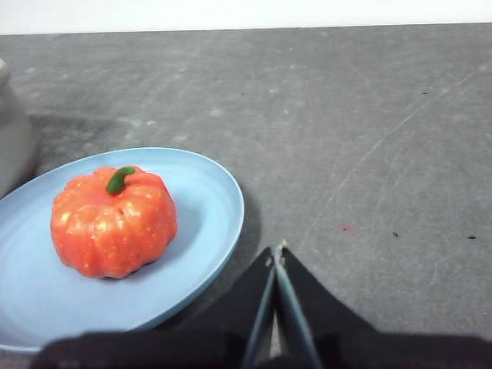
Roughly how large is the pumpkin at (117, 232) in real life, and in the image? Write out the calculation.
True size: about 7.7 cm
Edge pixels: (88, 173), (136, 269)
Size in pixels = sqrt((136 - 88)^2 + (269 - 173)^2) = 107 px
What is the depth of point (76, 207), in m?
0.24
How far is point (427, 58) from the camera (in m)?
0.56
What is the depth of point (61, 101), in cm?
51.5
